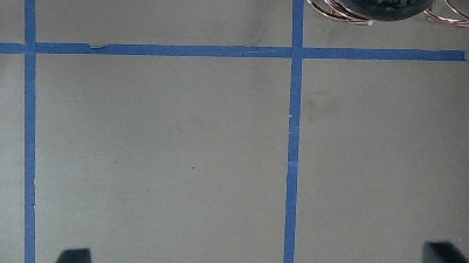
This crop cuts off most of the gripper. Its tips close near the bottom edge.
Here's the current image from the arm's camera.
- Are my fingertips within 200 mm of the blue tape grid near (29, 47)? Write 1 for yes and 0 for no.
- 0
